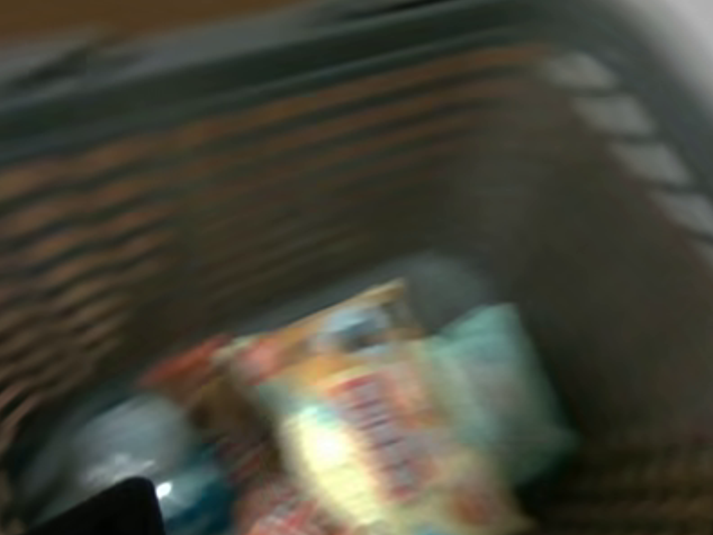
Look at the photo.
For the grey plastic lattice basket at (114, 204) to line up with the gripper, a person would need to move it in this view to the right.
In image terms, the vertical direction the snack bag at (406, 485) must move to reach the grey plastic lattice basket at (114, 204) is up.
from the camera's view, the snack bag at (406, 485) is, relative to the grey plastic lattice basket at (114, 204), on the right.
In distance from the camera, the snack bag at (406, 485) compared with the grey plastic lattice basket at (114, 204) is farther.
